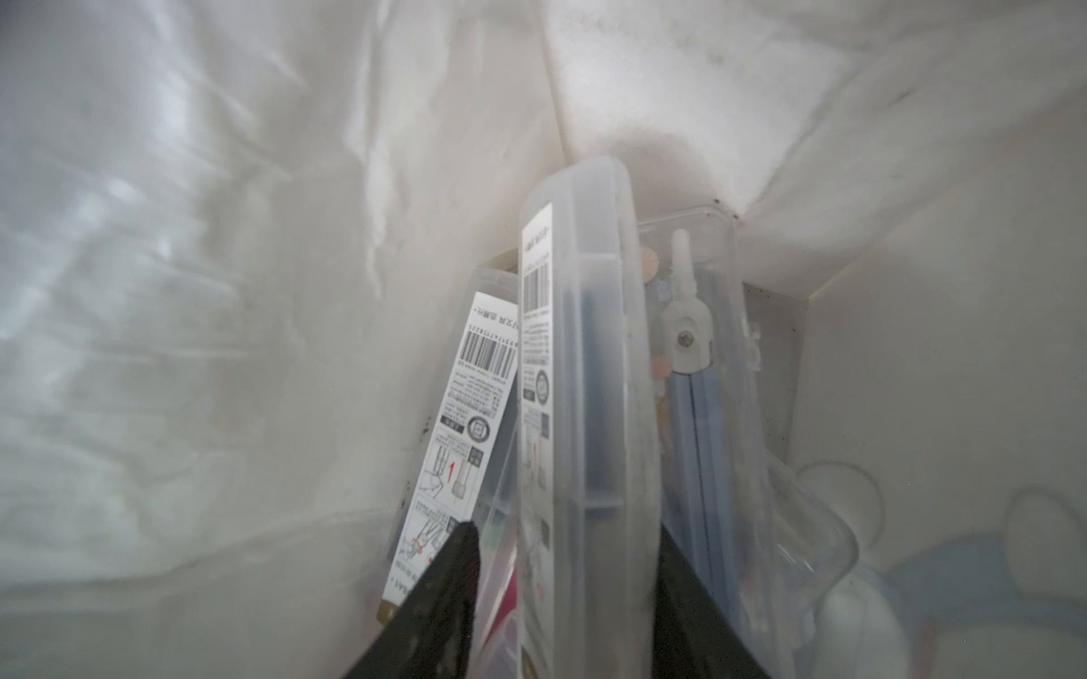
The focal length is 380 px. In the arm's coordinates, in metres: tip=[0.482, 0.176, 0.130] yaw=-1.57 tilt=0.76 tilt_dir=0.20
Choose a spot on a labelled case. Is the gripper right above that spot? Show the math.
Labelled case: pixel (465, 411)
Where the gripper would land: (553, 547)
Gap right in the image ≈ -0.030 m
Gap up in the image ≈ 0.032 m
Image right, in the arm's axes = (cos(yaw), sin(yaw)) = (cos(-1.57), sin(-1.57)) = (0.001, -1.000)
Image up, in the arm's axes = (-sin(yaw), cos(yaw)) = (1.000, 0.001)
Move = gap right * image right + gap up * image up = -0.030 * (0.001, -1.000) + 0.032 * (1.000, 0.001) = (0.032, 0.030) m
Goal = tip + move = (0.482, 0.176) + (0.032, 0.030) = (0.514, 0.206) m
Length of the move = sqrt(0.032^2 + 0.030^2) = 0.044 m
Lined up (within 0.02 m)? 0.044 >= 0.02, so no
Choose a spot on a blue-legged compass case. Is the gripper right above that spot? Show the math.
Blue-legged compass case: pixel (700, 383)
Where the gripper would land: (553, 547)
Gap right in the image ≈ 0.038 m
Gap up in the image ≈ 0.037 m
Image right, in the arm's axes = (cos(yaw), sin(yaw)) = (cos(-1.57), sin(-1.57)) = (0.001, -1.000)
Image up, in the arm's axes = (-sin(yaw), cos(yaw)) = (1.000, 0.001)
Move = gap right * image right + gap up * image up = 0.038 * (0.001, -1.000) + 0.037 * (1.000, 0.001) = (0.037, -0.038) m
Goal = tip + move = (0.482, 0.176) + (0.037, -0.038) = (0.519, 0.138) m
Length of the move = sqrt(0.037^2 + (-0.038)^2) = 0.053 m
Lined up (within 0.02 m)? 0.053 >= 0.02, so no
